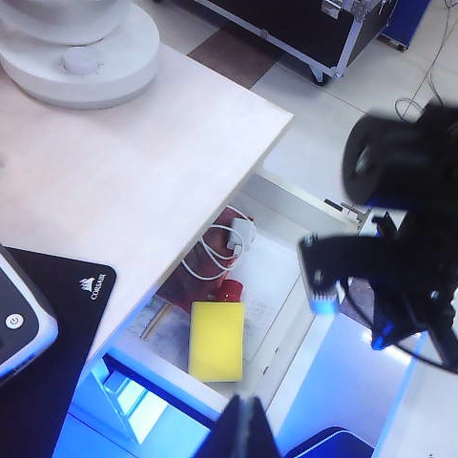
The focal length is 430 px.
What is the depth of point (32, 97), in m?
0.568
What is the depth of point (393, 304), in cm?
34.4
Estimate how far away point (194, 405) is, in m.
0.524
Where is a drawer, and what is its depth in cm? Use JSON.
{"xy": [282, 326], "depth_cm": 64.9}
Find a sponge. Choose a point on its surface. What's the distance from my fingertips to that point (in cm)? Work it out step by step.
Where the fingertips would meet: at (245, 403), depth ≈ 9.5 cm
Sponge: at (217, 322), depth ≈ 57.9 cm
Ahead = object depth - fingertip depth = 57.9 - 9.5 = 48.4 cm
Right of the fingertips ≈ -8.5 cm
Down from the fingertips ≈ 8.5 cm
Total distance = √(ahead² + right² + down²) = √(48.4² + (-8.5)² + 8.5²) = 49.9 cm
